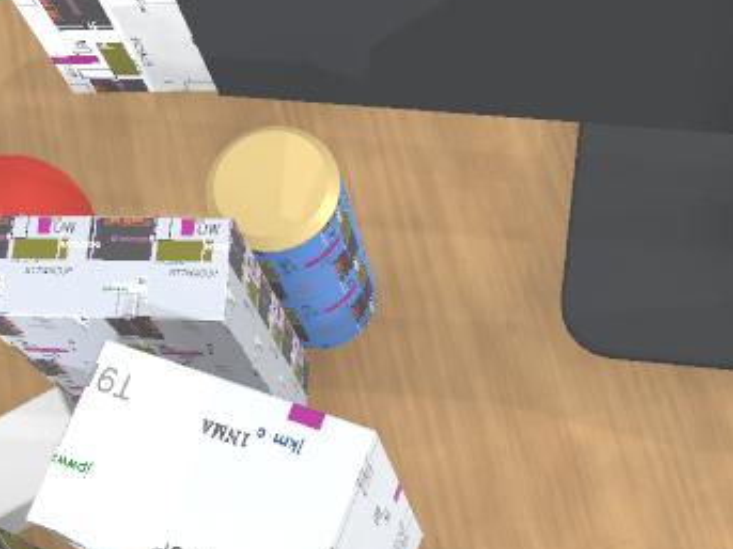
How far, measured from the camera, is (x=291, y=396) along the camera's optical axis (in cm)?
63.0

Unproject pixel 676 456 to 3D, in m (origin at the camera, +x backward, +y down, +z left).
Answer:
(-0.639, 0.081, -0.138)

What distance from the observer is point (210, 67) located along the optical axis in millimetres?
619

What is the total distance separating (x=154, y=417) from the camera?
47.5 centimetres

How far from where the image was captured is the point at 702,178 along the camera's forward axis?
67.3cm

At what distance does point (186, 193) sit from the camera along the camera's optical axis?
714 mm

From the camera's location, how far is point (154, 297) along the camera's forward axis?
0.506 m

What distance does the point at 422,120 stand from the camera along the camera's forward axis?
712mm

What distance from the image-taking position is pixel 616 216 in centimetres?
67.2

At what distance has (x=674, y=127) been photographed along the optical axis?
61.0cm

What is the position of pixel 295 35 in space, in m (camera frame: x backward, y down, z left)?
(-0.583, -0.095, 0.028)
